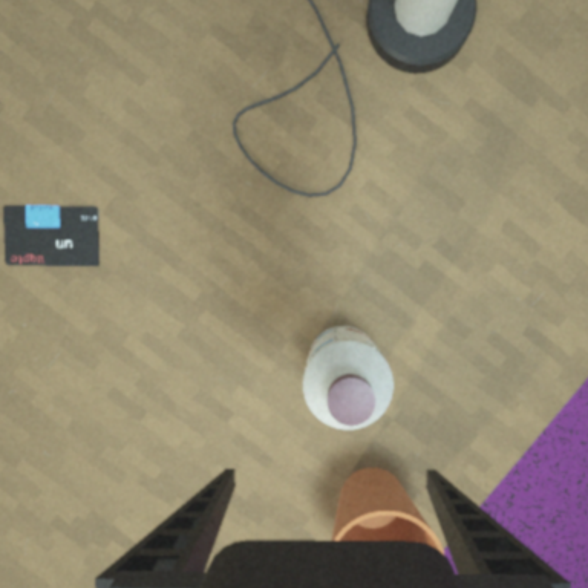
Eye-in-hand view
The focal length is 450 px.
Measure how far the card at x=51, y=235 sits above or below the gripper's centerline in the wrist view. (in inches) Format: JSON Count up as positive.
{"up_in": 4}
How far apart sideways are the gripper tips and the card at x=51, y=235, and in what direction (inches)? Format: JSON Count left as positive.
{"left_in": 10}
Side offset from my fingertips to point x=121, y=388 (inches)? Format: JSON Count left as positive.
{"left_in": 8}
